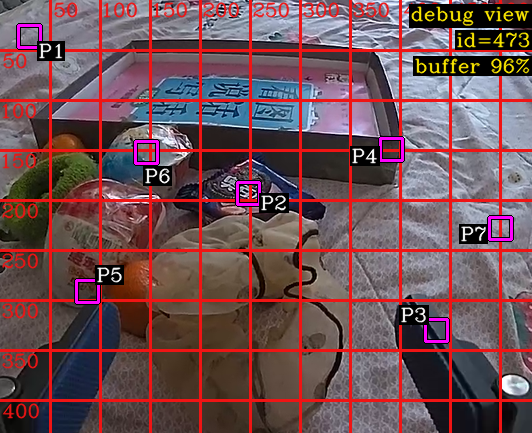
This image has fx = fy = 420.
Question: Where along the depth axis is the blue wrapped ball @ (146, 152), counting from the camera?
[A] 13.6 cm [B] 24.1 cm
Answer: [B]

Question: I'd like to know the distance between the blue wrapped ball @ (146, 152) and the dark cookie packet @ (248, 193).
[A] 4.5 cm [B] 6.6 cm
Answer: [B]

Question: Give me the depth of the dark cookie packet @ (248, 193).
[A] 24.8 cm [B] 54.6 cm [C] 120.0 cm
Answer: [A]

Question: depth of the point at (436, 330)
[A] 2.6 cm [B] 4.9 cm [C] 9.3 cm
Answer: [C]

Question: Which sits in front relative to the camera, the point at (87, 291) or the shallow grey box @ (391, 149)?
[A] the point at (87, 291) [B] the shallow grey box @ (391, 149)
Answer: [A]

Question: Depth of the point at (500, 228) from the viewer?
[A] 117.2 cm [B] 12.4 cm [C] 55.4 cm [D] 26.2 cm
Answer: [D]

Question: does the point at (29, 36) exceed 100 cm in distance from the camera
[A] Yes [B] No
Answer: [B]

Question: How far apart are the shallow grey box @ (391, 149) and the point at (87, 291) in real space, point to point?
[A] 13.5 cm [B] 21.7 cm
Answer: [B]

